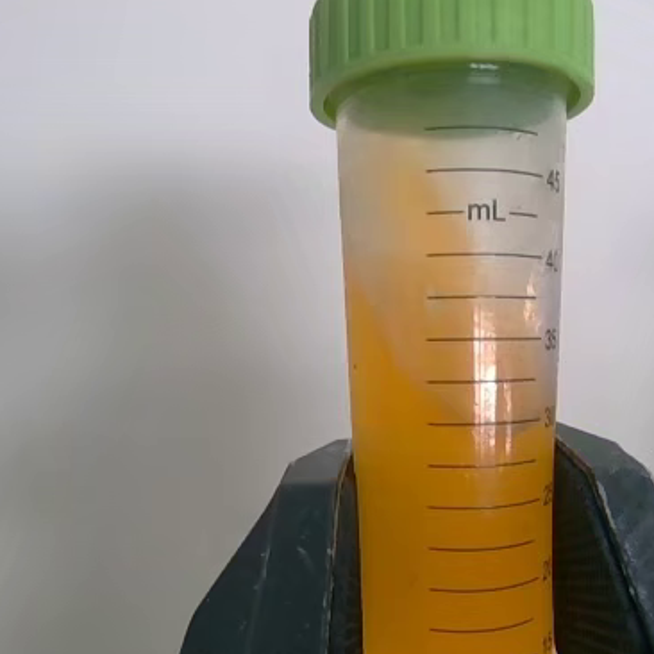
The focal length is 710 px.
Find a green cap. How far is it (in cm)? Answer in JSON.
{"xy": [390, 15], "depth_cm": 7.2}
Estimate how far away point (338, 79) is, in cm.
7.6
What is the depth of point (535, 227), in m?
0.080
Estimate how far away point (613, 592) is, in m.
0.066
